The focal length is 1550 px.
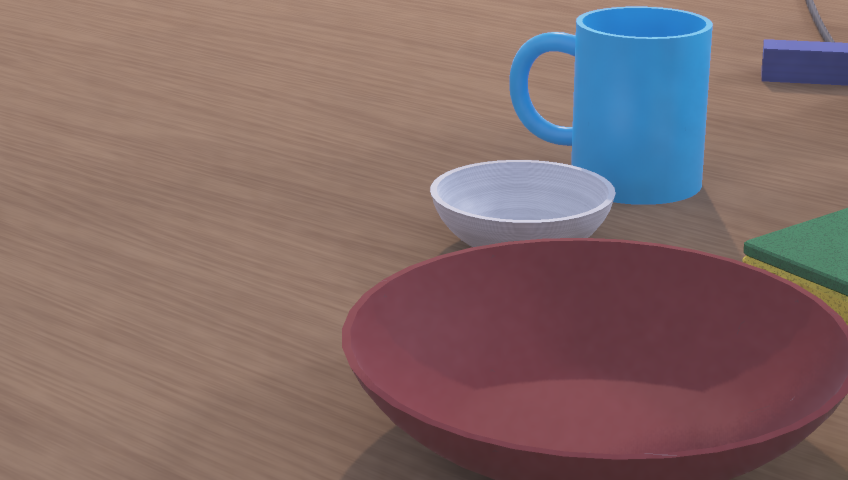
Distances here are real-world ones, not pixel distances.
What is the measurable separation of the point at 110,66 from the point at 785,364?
0.587m

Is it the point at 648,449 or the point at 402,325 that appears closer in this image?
the point at 648,449

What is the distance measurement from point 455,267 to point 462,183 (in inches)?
5.45

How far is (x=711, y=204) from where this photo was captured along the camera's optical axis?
771 mm

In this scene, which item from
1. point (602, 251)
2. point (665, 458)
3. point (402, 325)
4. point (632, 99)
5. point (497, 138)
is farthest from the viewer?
point (497, 138)

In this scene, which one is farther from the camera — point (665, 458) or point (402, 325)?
point (402, 325)

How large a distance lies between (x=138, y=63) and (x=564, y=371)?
522 mm

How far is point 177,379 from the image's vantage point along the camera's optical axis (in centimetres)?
59.4

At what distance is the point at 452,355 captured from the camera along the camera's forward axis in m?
0.585

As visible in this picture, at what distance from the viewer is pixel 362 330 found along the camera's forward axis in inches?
21.78

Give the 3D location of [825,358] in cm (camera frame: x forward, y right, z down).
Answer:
(54.2, 14.0, 4.1)

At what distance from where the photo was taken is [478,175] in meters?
0.744

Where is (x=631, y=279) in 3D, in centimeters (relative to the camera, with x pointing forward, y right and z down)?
(61.4, 8.2, 1.6)

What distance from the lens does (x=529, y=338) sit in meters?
0.603

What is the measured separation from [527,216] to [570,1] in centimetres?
48.0

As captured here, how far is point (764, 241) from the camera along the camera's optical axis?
654mm

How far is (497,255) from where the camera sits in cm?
61.3
